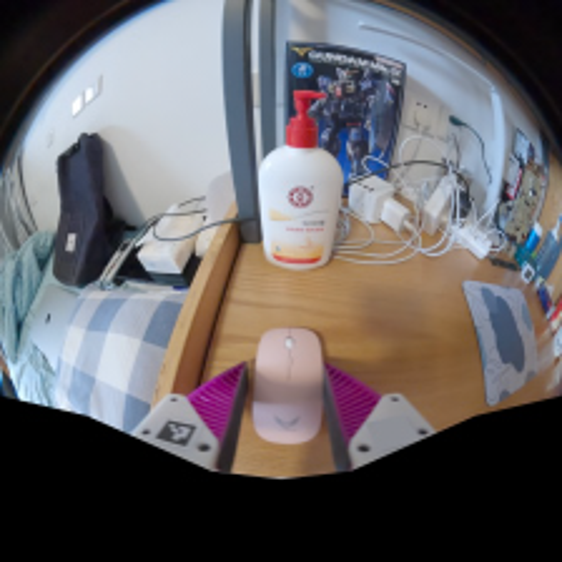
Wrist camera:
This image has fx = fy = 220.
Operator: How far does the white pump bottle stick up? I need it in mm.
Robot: 200mm
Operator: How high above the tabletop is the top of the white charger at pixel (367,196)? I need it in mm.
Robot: 62mm
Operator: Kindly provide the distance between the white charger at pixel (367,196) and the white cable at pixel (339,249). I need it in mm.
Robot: 106mm
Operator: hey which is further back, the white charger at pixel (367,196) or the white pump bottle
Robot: the white charger
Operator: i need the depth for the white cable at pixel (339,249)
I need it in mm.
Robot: 307mm
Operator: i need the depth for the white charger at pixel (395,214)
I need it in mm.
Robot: 311mm
